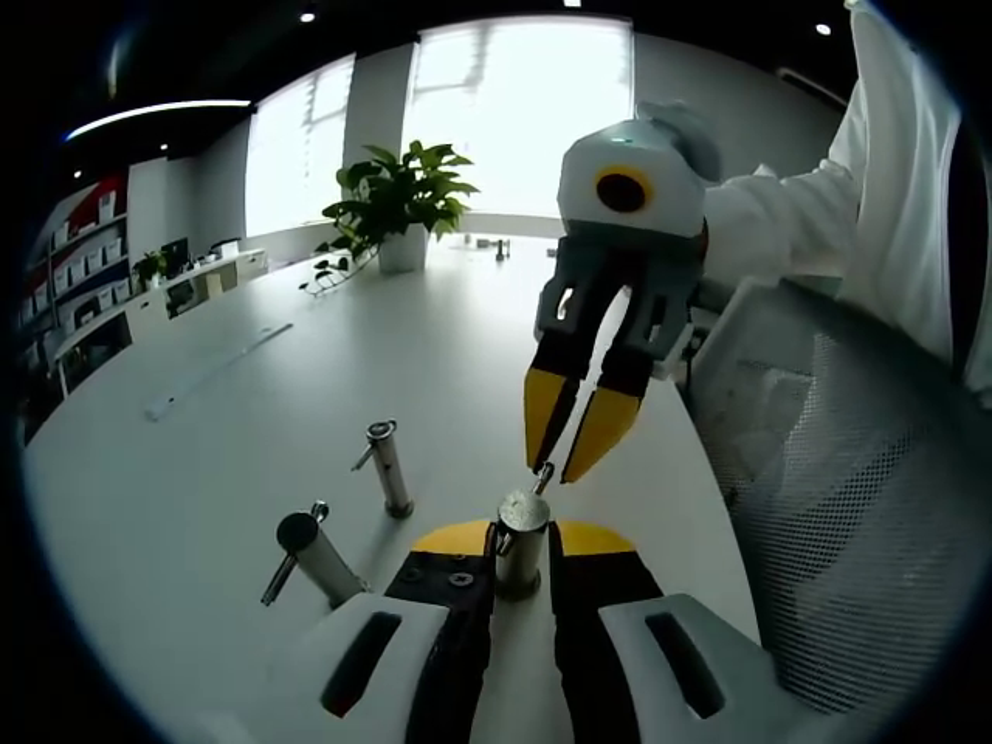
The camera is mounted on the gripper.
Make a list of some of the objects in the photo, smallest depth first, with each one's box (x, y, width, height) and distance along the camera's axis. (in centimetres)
- potted green plant: [322, 141, 155, 132]; 67.4 cm
- white cabinet: [236, 251, 32, 34]; 212.2 cm

